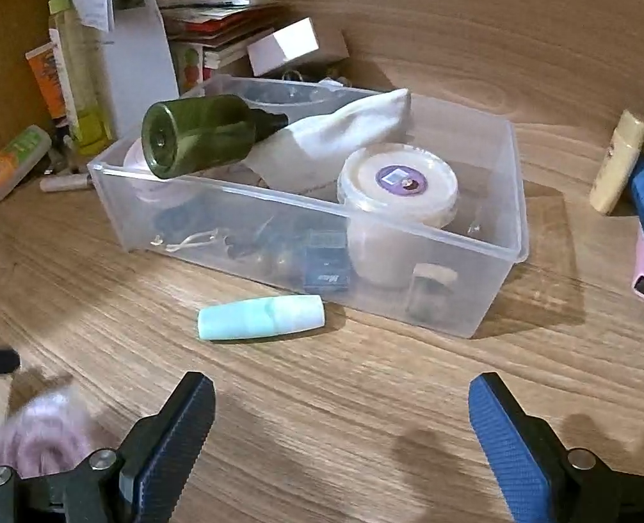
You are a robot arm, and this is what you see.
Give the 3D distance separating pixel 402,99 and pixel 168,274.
approximately 184 mm
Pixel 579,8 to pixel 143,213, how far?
approximately 382 mm
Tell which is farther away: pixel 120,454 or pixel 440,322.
pixel 440,322
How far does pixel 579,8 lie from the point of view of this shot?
approximately 234 mm
